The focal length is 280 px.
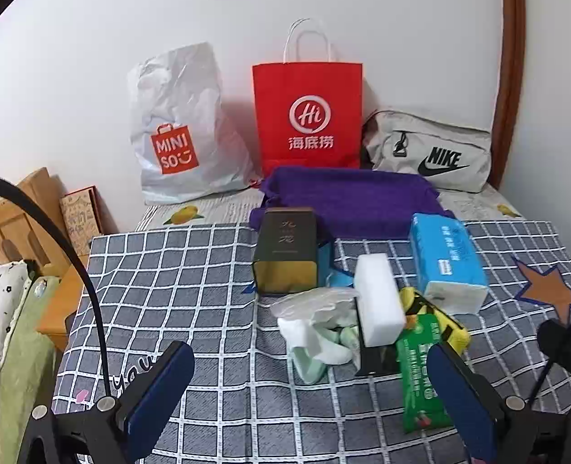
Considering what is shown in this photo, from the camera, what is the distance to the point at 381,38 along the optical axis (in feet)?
1.84

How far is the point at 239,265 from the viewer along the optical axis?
0.41 meters

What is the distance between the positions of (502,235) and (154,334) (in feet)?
2.05

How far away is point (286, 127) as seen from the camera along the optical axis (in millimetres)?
581

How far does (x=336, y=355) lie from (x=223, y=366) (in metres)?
0.13

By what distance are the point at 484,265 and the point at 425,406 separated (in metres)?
0.28

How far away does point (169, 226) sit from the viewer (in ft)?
1.72

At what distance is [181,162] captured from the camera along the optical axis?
518 millimetres

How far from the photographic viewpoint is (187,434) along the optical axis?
21.5cm

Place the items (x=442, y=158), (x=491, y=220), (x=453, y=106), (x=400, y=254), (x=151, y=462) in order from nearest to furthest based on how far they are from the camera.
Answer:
(x=151, y=462), (x=400, y=254), (x=491, y=220), (x=442, y=158), (x=453, y=106)

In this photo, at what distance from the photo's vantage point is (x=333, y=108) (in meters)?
0.55

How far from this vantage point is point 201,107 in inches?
18.65

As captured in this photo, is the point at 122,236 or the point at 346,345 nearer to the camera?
the point at 346,345

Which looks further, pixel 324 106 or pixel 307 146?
pixel 307 146

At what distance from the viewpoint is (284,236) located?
0.37 metres

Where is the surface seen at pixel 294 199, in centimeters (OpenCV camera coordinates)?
(1.7, -6.6, 56.2)

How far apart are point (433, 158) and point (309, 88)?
0.32m

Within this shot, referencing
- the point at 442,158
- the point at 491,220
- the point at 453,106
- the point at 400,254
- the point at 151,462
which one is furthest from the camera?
the point at 453,106

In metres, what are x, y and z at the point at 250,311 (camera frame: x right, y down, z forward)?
(-0.046, 0.100, 0.343)

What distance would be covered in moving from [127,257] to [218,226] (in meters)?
0.18

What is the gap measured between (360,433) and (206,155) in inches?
20.33

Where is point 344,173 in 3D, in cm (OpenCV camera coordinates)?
(12.9, -13.2, 60.6)
